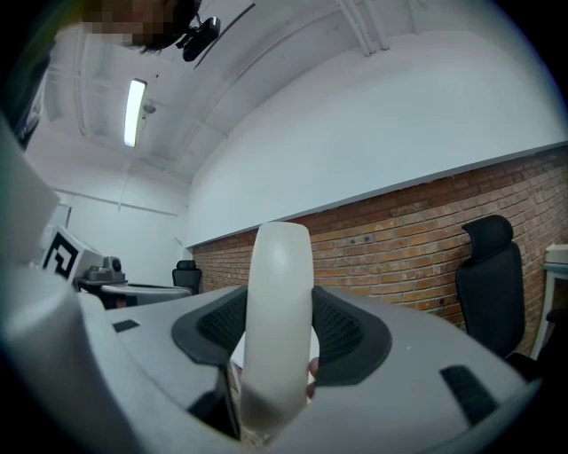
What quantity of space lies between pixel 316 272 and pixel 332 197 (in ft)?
1.63

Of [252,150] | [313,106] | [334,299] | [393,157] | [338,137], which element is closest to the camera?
[334,299]

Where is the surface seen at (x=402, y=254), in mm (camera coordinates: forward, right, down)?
(561, 626, 165)

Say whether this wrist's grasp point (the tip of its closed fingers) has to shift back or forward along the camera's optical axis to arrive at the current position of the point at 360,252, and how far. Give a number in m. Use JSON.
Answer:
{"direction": "forward", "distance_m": 0.599}

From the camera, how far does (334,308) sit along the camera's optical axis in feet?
0.22

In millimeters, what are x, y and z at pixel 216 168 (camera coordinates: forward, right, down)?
(1902, -1068, -881)

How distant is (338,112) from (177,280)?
9.671 ft

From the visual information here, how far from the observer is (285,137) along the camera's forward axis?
1.04 meters

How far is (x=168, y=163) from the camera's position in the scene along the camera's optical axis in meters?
2.23

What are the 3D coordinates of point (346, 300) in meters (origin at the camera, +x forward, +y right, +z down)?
(0.065, 0.035, 0.043)

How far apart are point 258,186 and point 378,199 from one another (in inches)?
36.17

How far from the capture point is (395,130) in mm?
522

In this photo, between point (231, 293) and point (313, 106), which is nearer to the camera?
point (231, 293)

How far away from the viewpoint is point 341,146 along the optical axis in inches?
28.43

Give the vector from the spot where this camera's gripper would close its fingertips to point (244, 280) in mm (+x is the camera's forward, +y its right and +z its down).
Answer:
(1183, -396, 535)

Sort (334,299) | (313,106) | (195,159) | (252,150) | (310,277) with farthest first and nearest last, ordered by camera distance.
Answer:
(195,159)
(252,150)
(313,106)
(310,277)
(334,299)

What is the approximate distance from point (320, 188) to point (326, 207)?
117mm

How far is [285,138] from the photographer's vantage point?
3.392 feet

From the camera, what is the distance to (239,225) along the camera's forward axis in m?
1.24

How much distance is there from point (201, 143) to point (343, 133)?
2388 millimetres

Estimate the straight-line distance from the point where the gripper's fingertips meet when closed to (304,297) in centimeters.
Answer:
2.7

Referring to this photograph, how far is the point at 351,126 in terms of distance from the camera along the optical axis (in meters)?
0.69

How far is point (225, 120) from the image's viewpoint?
1.63 m

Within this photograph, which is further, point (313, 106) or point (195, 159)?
point (195, 159)

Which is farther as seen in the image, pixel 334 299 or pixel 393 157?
pixel 393 157

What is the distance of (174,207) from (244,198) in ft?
7.76

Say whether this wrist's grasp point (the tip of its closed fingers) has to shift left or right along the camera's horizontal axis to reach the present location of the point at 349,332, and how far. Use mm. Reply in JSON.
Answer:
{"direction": "right", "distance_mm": 39}
